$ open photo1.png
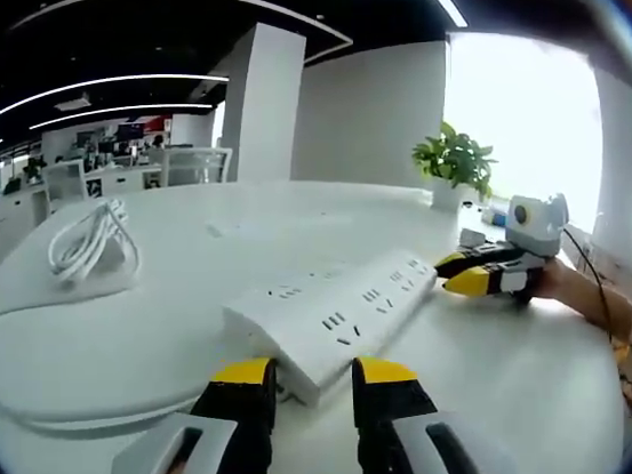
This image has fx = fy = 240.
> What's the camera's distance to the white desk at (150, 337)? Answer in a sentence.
The camera's distance to the white desk at (150, 337) comes out to 118 mm.
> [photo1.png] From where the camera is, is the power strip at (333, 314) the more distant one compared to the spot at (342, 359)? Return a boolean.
true
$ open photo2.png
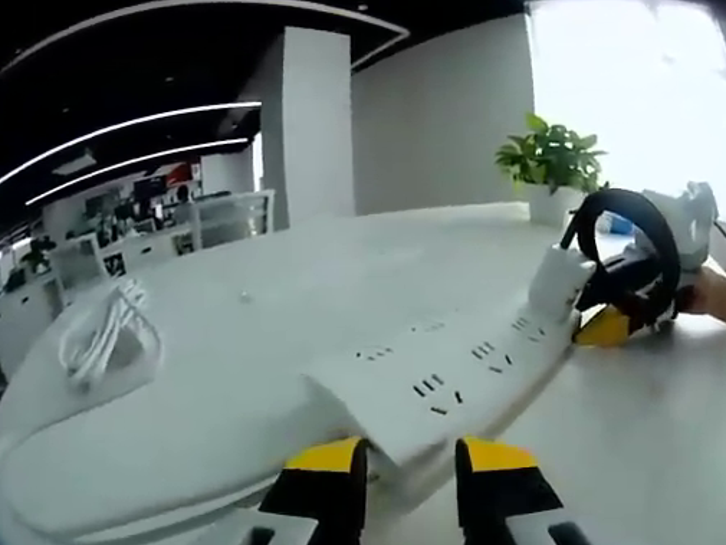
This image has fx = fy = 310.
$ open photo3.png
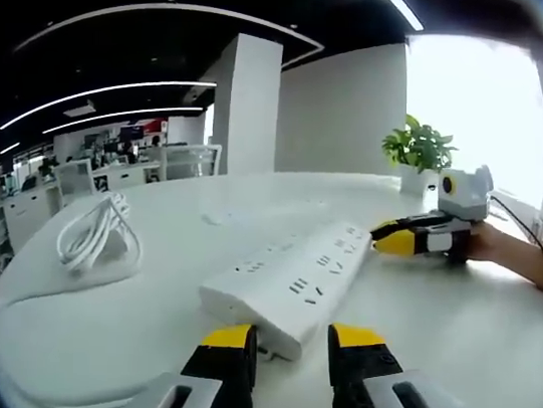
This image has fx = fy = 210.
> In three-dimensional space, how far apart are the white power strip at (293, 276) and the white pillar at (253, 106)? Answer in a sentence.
The actual distance between the white power strip at (293, 276) and the white pillar at (253, 106) is close to 2521 mm.
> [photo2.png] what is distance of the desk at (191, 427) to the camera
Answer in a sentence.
From the look of it, the desk at (191, 427) is 136 mm from the camera.
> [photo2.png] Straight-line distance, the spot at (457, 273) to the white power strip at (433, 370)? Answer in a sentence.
As the crow flies, the spot at (457, 273) to the white power strip at (433, 370) is 219 mm.
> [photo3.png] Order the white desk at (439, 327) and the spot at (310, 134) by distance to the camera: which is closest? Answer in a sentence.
Comparing the white desk at (439, 327) and the spot at (310, 134), the smaller distance from the camera belongs to the white desk at (439, 327).
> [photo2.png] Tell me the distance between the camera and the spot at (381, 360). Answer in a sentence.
The spot at (381, 360) lies at roughly 153 mm from the camera.
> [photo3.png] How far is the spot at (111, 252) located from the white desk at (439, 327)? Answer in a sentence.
Measured point to point, the spot at (111, 252) and the white desk at (439, 327) are 332 mm apart.
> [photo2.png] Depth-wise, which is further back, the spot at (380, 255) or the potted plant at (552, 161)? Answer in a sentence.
Comparing the spot at (380, 255) with the potted plant at (552, 161), the object at greater depth is the potted plant at (552, 161).
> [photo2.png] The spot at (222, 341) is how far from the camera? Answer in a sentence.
The spot at (222, 341) sits 227 mm from the camera.
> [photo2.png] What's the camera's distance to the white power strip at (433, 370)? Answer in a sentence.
The depth at the white power strip at (433, 370) is 148 mm.
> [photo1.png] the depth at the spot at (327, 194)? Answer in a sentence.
The spot at (327, 194) appears at a camera distance of 656 mm.
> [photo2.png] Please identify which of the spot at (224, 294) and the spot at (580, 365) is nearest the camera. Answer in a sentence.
Between the spot at (224, 294) and the spot at (580, 365), the one more in the foreground is the spot at (580, 365).
